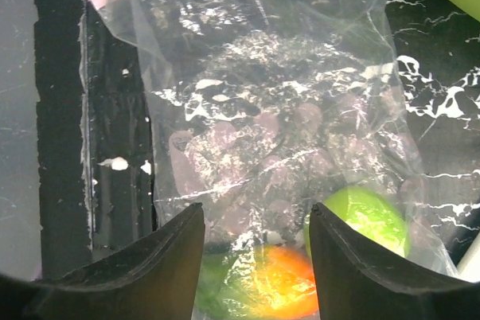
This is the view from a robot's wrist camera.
Operator: Along the horizontal axis of the image, is the bag at (263, 44) left or right of the green apple?
1) right
2) left
Robot: 2) left
Operator: If the robot picked up the orange-and-green fruit at (255, 288), would it need to carry it left or right to reach the green apple?
1) left
2) right
Robot: 2) right
Operator: Is the bag at (263, 44) located up or down from the green apple, as seen in the picture?
1) down
2) up
Robot: 2) up
Operator: in the photo, does the orange-and-green fruit at (255, 288) have to go down or up to get to the green apple?
1) up
2) down
Robot: 1) up
